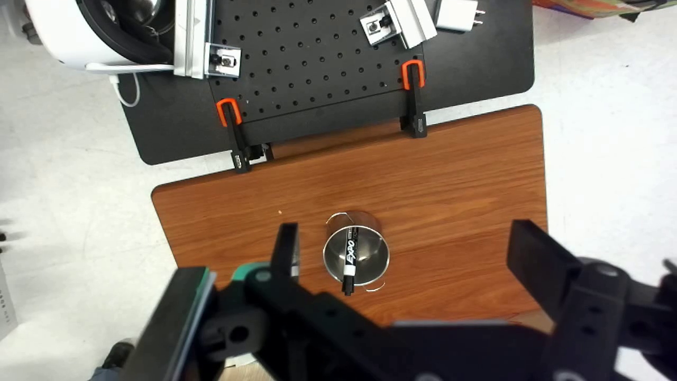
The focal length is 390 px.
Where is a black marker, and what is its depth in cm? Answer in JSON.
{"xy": [351, 242], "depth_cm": 57.6}
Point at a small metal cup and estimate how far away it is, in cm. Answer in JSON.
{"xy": [372, 252], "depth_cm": 62.1}
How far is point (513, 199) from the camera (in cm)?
60.5
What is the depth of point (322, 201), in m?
0.61
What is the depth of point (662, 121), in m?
1.30
